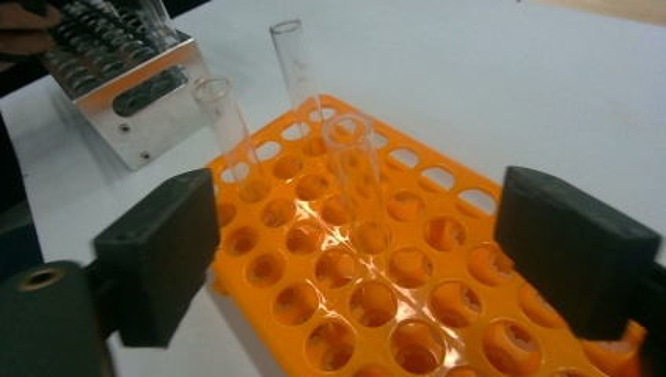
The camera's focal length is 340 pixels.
### depth of the orange rack
The distance from the camera to the orange rack is 0.13 metres.

